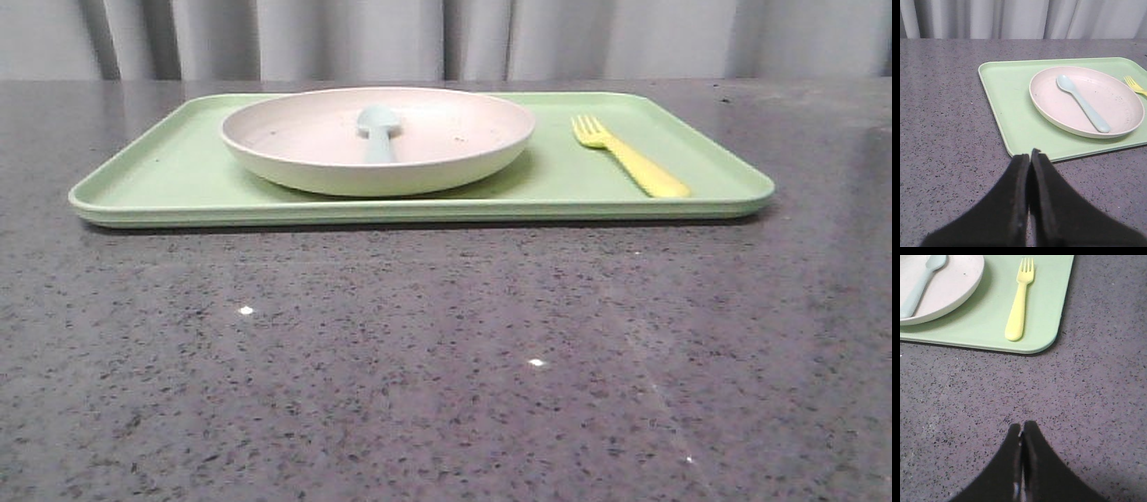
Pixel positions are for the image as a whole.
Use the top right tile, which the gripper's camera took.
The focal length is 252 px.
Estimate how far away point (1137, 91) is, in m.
0.516
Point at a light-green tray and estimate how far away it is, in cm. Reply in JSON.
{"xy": [1014, 108], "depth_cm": 42.1}
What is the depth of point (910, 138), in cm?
34.0
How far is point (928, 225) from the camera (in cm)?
25.5
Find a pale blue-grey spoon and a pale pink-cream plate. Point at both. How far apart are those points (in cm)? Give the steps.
Pale blue-grey spoon: pixel (1084, 103), depth ≈ 44.1 cm
Pale pink-cream plate: pixel (1122, 105), depth ≈ 46.0 cm
Difference across the image ≈ 7.4 cm
Depth difference = 46.0 - 44.1 = 1.9 cm
Straight-line distance = sqrt(difference across the image^2 + depth difference^2) = sqrt(7.4^2 + 1.9^2) = 7.6 cm
